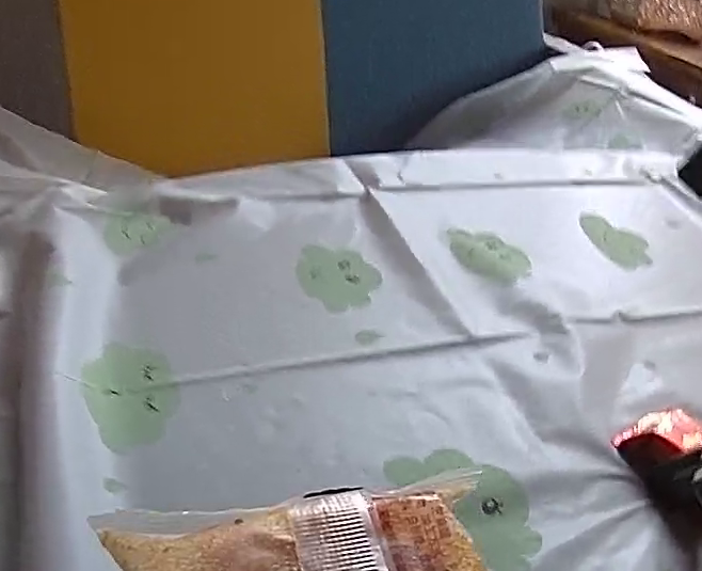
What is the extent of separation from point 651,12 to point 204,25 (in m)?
0.81

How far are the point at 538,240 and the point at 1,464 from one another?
0.32 m

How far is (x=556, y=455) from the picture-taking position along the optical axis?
0.804ft

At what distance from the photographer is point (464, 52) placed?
3.255ft

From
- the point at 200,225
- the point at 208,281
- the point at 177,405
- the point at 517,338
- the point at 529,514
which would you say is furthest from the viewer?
the point at 200,225

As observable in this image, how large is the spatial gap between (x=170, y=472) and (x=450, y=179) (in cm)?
31.3

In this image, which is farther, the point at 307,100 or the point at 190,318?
the point at 307,100

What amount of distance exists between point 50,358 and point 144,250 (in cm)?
12.3

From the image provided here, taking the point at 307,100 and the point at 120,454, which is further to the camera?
the point at 307,100

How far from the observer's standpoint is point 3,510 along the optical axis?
0.21 meters

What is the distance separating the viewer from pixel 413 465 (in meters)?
0.24

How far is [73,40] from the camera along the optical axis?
0.86m

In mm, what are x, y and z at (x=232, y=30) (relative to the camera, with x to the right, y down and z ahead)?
(-167, -384, 909)

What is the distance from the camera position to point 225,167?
0.98m

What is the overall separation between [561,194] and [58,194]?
35.3 cm

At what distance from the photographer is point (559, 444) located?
25.0cm

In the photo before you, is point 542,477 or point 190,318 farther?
point 190,318

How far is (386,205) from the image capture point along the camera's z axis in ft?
1.40

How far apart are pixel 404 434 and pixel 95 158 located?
2.443 feet

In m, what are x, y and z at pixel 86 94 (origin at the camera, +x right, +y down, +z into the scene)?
(-0.379, -0.300, 0.891)

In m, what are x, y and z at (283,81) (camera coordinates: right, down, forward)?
(-0.097, -0.310, 0.953)

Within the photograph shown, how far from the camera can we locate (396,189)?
451 millimetres

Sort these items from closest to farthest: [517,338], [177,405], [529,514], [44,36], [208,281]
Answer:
[529,514] < [177,405] < [517,338] < [208,281] < [44,36]
